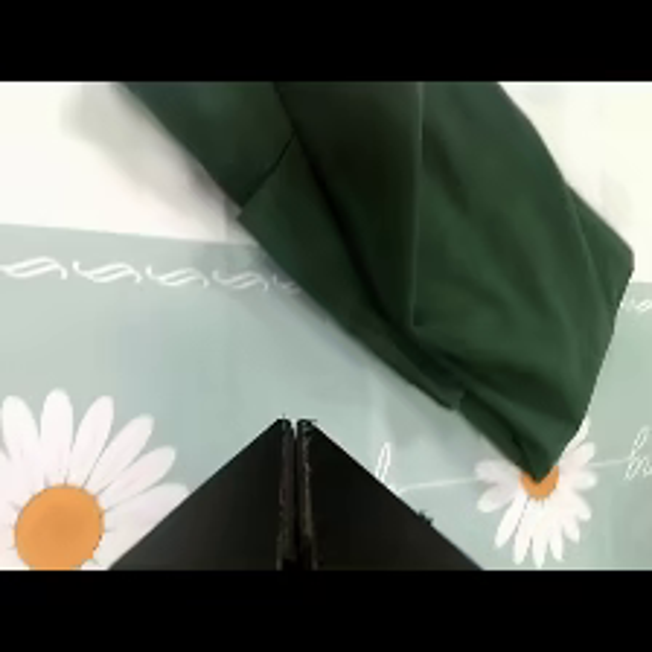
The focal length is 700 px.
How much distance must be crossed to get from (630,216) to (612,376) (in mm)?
128

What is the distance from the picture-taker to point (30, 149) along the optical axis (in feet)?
1.015

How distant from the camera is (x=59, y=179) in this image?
31.5 centimetres

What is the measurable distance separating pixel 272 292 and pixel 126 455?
113mm

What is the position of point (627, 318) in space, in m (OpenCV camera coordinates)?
(0.248, -0.014, 0.536)

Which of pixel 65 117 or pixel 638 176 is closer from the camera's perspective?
pixel 65 117

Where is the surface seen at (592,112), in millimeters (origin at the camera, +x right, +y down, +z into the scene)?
(218, -171, 529)

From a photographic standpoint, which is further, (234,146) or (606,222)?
(606,222)

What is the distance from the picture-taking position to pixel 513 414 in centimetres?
43.2

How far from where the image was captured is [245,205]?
1.160 ft

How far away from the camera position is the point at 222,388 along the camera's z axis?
35.1cm

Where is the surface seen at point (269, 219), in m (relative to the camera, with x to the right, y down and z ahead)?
(-0.018, -0.060, 0.359)

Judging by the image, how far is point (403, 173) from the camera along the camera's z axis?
0.342 m

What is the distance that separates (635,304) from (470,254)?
20.7cm

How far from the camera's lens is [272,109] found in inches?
14.09

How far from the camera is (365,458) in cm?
39.5

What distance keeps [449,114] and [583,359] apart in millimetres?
180

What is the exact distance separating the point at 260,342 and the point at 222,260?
46mm

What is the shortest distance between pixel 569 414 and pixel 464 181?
16.2 centimetres

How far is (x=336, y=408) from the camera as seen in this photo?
15.20 inches

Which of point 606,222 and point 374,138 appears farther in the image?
point 606,222
